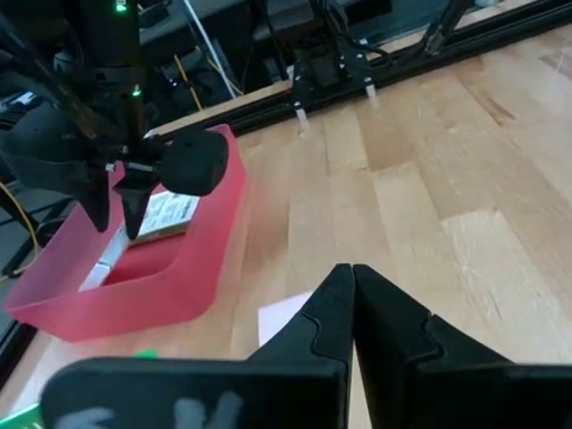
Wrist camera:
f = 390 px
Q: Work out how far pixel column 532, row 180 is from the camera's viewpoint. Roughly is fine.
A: Close to 0.32 m.
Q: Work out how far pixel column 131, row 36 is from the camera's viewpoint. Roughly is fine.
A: Close to 0.28 m.
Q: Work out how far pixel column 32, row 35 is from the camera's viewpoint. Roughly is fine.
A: Close to 0.23 m.
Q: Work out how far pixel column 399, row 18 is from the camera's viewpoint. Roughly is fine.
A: Close to 0.83 m.
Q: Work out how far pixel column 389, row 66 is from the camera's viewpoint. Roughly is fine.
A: Close to 0.56 m.
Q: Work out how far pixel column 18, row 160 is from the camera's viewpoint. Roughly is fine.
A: Close to 0.28 m.
